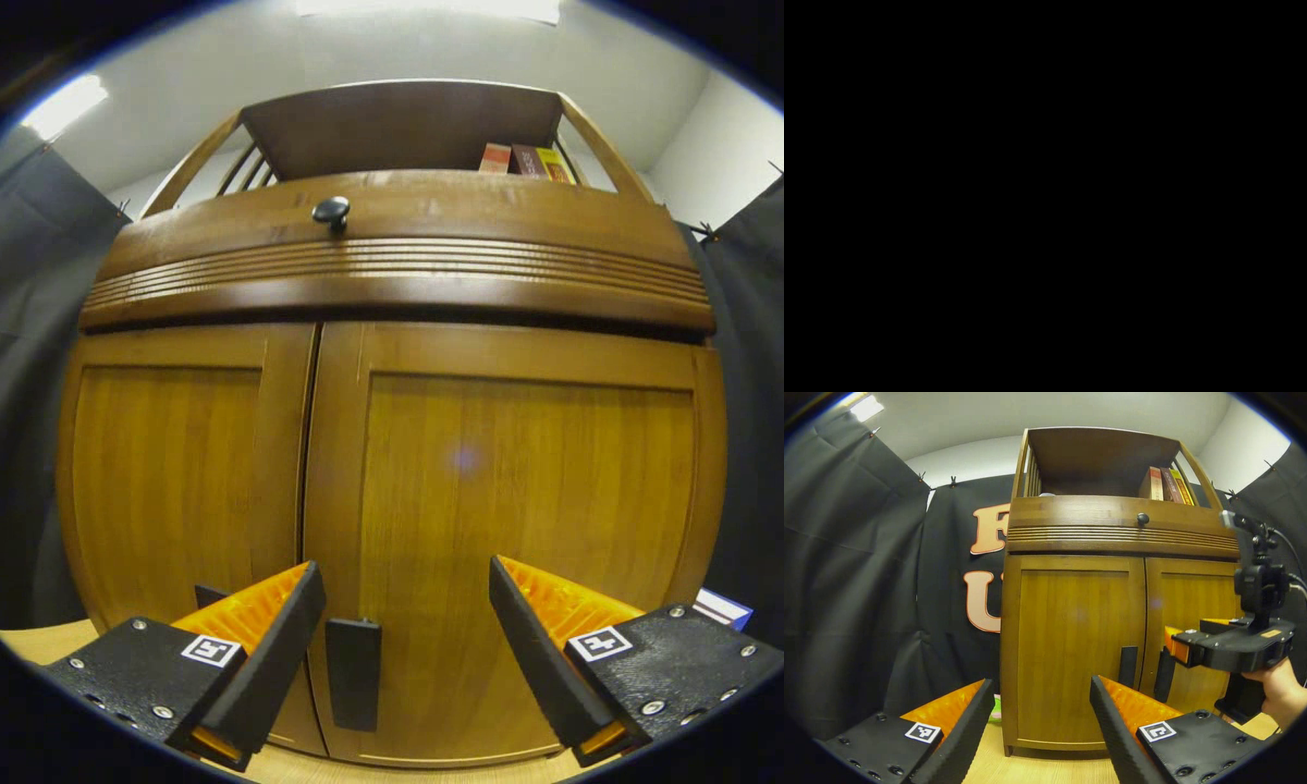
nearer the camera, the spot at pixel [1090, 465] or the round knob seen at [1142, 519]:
The round knob seen at [1142, 519]
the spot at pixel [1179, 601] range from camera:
378 mm
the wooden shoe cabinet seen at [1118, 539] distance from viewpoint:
410 mm
